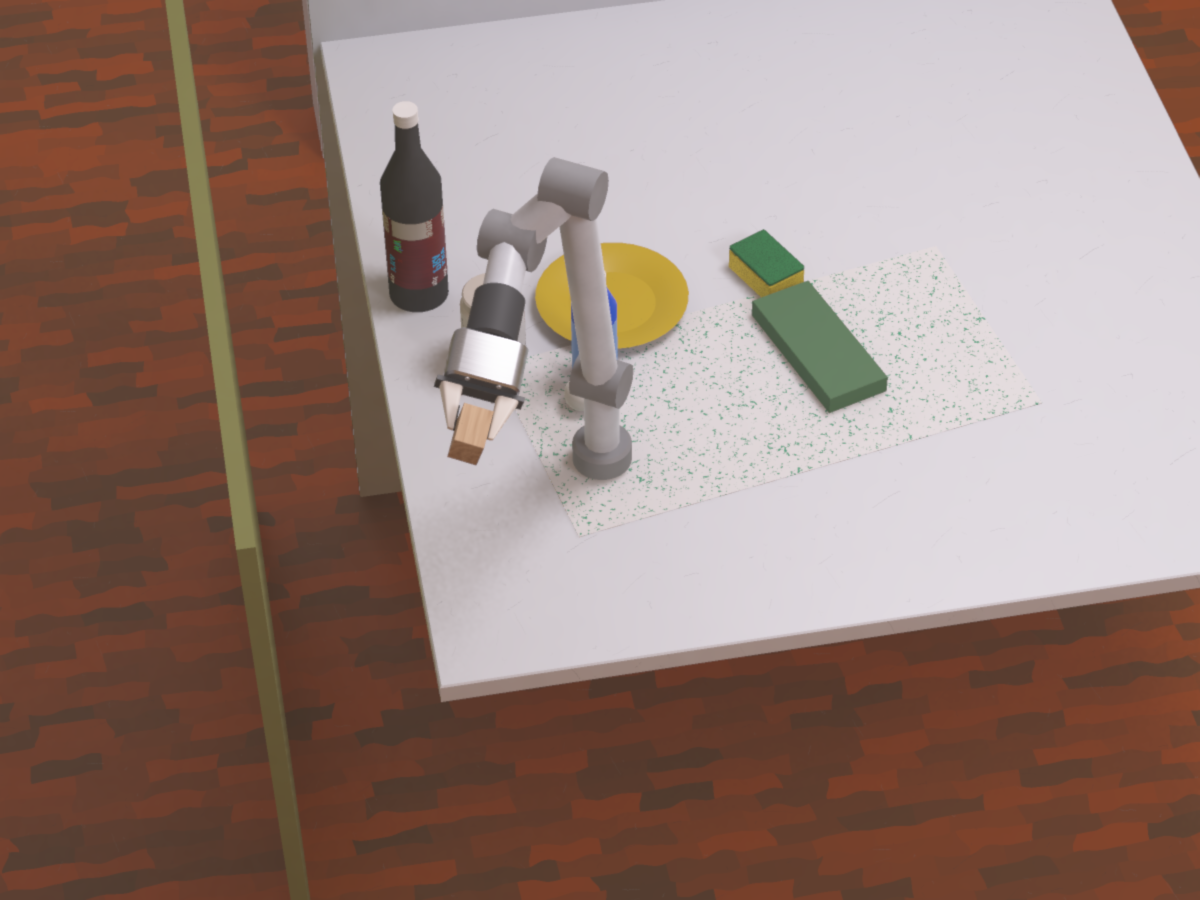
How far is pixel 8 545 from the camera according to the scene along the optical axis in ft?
14.983

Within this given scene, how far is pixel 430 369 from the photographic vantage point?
11.499 feet

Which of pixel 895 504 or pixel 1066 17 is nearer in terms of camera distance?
pixel 895 504

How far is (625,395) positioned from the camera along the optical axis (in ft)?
10.830

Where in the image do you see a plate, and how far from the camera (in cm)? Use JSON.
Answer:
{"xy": [633, 288], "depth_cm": 359.3}

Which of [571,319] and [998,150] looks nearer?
[571,319]

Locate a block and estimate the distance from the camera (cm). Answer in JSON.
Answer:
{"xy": [470, 434], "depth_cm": 288.6}

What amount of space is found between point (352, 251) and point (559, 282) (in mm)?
727

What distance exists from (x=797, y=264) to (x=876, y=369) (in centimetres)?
19.7

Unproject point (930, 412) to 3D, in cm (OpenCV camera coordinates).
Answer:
(40.2, -4.6, 344.5)

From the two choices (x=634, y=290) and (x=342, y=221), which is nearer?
(x=634, y=290)

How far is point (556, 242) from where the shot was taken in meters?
3.661

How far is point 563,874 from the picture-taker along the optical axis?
13.526 feet

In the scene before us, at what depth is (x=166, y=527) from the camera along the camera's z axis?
459.1cm

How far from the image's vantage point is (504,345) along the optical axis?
293.8cm

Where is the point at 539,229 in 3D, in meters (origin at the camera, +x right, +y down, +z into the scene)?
(-0.064, -0.233, 2.995)

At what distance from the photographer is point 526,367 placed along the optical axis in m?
3.504

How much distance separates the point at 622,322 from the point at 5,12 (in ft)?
7.846

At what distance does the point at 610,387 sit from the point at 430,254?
372 millimetres
